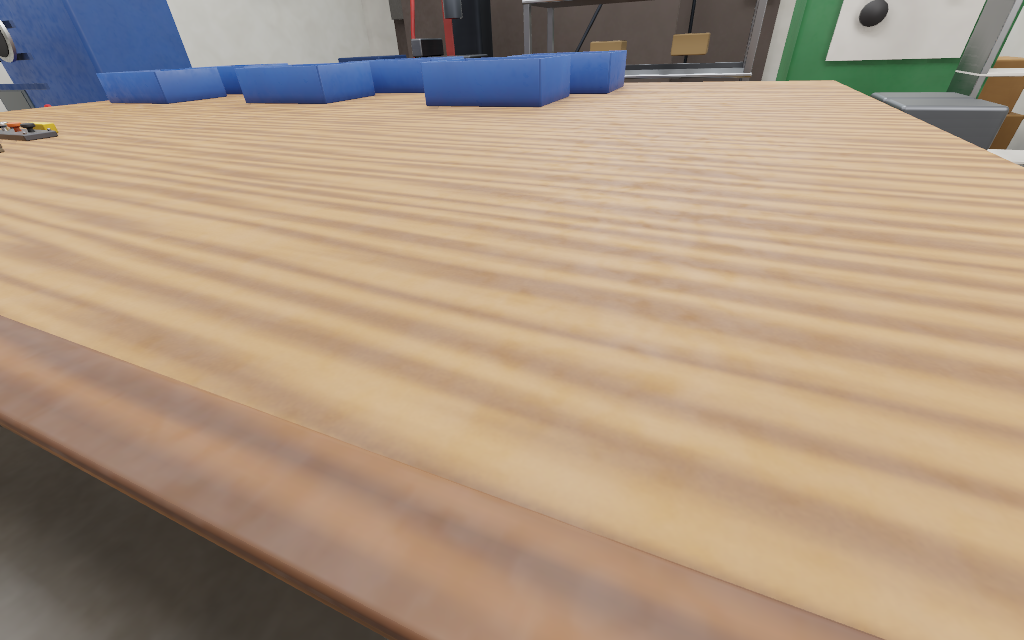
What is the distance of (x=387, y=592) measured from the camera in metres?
0.179

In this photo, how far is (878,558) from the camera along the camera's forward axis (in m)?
0.197

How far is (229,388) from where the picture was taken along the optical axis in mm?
317

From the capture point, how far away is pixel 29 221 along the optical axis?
67.9cm

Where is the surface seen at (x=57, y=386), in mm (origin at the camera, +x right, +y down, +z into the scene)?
(-322, 47, 303)

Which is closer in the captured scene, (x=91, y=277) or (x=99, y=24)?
(x=91, y=277)

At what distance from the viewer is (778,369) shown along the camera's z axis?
1.017 feet

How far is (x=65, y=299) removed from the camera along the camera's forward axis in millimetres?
448

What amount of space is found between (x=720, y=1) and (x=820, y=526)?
795.9cm

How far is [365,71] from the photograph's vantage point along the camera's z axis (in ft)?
7.375

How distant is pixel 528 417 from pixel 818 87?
228.0 centimetres

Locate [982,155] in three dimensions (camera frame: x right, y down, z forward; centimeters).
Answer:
(86.6, -30.3, 78.6)

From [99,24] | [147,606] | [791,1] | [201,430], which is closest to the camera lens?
[201,430]

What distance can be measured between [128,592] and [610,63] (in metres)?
2.372

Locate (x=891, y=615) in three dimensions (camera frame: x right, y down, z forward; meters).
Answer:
(0.158, 0.123, 0.178)

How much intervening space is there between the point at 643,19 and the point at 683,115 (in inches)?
178.81

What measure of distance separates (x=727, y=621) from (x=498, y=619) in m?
0.089

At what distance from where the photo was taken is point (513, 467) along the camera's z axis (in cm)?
24.7

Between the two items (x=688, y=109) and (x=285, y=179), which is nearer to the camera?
(x=285, y=179)

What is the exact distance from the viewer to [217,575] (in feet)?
3.310

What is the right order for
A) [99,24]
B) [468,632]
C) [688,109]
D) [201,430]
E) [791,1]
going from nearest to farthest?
[468,632] → [201,430] → [688,109] → [99,24] → [791,1]

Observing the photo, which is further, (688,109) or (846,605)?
(688,109)

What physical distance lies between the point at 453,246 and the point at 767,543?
16.69 inches
